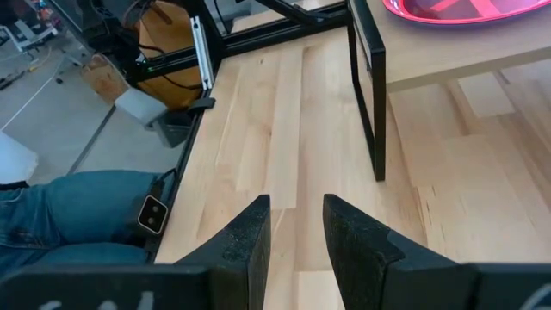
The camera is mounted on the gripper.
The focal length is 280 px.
Am I supposed to move up or down in my camera frame to point at the pink translucent plate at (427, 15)?

up

sideways offset the pink translucent plate vs gripper

right: 13.2 centimeters

